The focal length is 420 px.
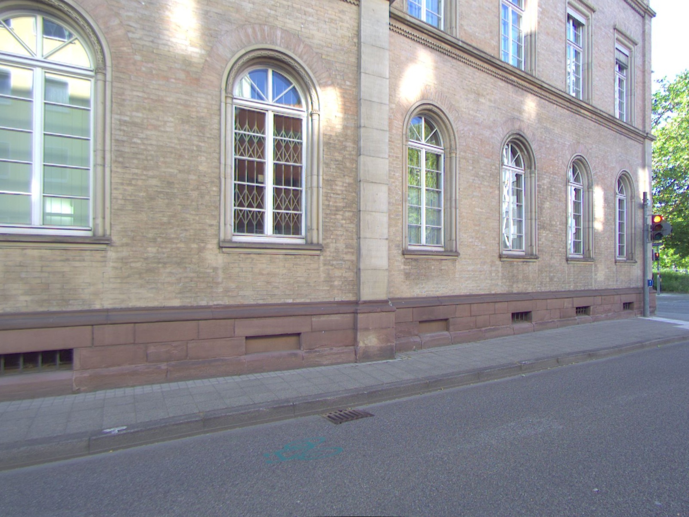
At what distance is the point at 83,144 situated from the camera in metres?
5.60

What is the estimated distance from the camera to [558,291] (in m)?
11.0

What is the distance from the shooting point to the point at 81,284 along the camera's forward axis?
17.4ft

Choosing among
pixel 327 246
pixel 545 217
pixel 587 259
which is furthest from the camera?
pixel 587 259

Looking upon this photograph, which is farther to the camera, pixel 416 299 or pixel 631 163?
pixel 631 163

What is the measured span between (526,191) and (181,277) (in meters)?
8.36

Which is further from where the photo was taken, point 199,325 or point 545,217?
point 545,217

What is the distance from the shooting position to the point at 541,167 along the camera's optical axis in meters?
10.7

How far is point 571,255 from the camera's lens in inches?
449

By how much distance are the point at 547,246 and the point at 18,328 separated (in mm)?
10808

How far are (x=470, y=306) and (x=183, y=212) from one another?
5895 mm

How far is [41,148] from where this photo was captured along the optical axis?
5849mm

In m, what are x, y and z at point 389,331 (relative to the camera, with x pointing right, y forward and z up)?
(0.76, 7.02, -1.16)

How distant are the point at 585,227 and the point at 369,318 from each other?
28.4 ft

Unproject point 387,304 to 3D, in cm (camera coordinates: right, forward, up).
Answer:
(73, 708, -74)

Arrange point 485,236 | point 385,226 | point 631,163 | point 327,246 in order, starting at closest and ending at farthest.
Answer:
point 327,246 → point 385,226 → point 485,236 → point 631,163

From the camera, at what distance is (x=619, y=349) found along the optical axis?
8430 millimetres

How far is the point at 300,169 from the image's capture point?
680 centimetres

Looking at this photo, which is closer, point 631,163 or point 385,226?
point 385,226

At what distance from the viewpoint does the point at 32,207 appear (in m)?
5.30

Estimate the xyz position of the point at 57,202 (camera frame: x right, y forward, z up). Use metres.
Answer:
(-3.79, 5.78, 0.72)

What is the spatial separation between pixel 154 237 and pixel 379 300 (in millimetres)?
3493

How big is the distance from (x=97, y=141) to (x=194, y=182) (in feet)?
3.94
